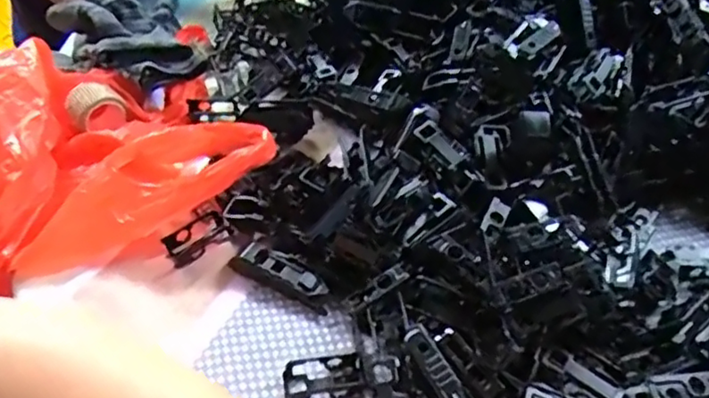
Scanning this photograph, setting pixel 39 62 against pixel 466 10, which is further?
pixel 466 10

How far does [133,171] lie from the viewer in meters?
0.396

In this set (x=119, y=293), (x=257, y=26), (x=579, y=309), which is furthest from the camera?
(x=257, y=26)

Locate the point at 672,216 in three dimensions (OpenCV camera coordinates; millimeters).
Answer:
(209, 11, 396)

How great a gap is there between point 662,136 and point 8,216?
416 millimetres

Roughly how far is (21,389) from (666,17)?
0.465 m

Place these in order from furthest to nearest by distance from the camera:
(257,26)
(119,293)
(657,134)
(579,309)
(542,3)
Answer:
1. (257,26)
2. (542,3)
3. (657,134)
4. (119,293)
5. (579,309)

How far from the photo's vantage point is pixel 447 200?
35.2cm

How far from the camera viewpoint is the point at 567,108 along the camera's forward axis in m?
0.382

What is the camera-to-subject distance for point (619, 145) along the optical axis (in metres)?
0.387

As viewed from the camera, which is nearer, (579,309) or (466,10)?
(579,309)

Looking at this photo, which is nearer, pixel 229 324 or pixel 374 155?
pixel 229 324

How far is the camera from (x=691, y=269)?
35.5cm

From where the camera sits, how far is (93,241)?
0.355 meters

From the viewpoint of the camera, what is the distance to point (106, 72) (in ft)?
1.433

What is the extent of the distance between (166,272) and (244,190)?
69 mm

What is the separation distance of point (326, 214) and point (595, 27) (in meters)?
0.245

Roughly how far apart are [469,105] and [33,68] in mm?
299

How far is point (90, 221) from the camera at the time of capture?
356 millimetres

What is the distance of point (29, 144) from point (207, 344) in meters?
0.185

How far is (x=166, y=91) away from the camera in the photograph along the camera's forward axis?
45.8 centimetres

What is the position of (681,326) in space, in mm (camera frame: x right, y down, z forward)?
(167, 65, 307)

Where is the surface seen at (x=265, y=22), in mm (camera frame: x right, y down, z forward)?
(-81, -160, 547)
